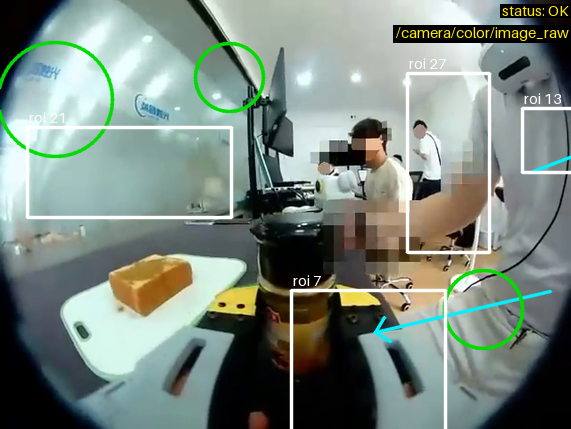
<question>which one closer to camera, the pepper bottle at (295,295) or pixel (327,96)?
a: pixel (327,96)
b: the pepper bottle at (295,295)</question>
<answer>b</answer>
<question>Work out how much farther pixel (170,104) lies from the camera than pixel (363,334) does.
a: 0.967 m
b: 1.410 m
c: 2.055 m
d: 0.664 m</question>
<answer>d</answer>
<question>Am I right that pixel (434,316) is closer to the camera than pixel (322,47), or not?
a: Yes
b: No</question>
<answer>a</answer>
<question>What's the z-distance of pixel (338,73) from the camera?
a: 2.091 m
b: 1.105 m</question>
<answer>a</answer>
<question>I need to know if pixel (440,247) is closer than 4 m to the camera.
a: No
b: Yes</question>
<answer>b</answer>
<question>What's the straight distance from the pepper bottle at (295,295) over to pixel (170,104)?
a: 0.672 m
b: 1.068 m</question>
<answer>b</answer>
